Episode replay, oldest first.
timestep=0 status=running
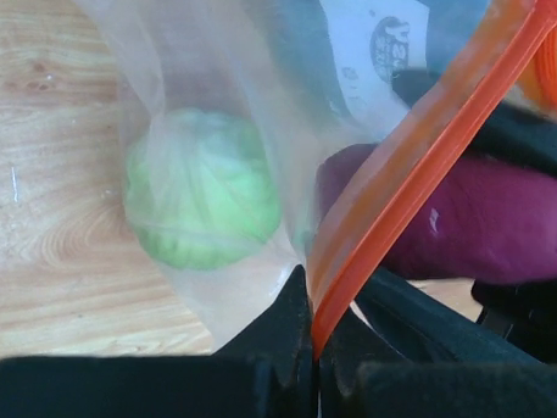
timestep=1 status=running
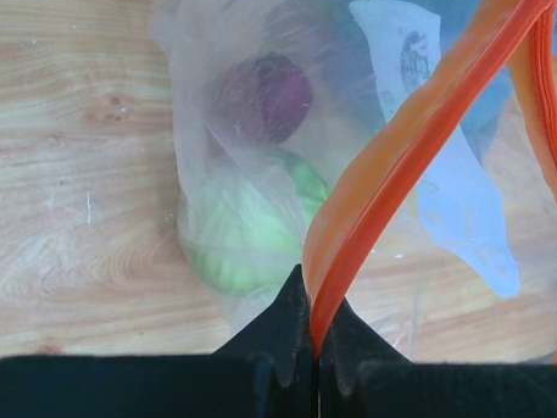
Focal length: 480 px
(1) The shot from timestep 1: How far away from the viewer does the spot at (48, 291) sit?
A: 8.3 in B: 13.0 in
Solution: B
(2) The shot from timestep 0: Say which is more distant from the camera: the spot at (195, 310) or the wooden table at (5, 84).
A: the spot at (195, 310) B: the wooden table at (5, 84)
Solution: A
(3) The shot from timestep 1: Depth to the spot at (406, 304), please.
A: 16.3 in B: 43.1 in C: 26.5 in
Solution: A
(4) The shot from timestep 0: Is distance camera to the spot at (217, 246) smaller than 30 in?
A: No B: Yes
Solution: B
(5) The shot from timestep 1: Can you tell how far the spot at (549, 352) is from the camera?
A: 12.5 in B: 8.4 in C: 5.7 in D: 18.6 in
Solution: D
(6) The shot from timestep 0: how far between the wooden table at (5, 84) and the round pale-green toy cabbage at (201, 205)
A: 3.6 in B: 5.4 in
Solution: B
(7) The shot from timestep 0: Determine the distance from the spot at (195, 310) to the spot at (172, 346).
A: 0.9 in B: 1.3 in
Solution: B
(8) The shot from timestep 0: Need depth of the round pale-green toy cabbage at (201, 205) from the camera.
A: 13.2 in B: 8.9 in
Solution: A
